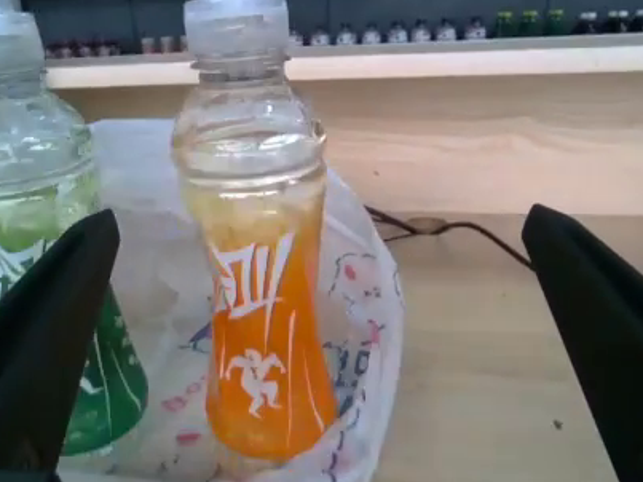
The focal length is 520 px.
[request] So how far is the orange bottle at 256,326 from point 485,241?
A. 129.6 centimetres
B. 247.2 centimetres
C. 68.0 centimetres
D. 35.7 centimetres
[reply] D
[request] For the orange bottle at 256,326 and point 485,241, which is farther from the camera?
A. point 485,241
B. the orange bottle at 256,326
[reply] A
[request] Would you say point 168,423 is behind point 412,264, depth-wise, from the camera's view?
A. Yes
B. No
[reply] B
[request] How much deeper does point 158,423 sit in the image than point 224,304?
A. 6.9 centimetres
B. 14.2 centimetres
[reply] A
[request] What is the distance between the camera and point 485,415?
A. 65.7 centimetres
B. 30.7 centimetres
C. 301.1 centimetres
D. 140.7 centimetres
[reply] B
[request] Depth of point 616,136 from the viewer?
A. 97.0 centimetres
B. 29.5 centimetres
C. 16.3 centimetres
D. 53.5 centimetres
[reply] D
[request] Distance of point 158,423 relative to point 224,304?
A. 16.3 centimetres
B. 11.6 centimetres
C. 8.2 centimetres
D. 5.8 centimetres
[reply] B
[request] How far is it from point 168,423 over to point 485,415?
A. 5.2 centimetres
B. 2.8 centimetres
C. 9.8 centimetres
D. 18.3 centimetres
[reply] D
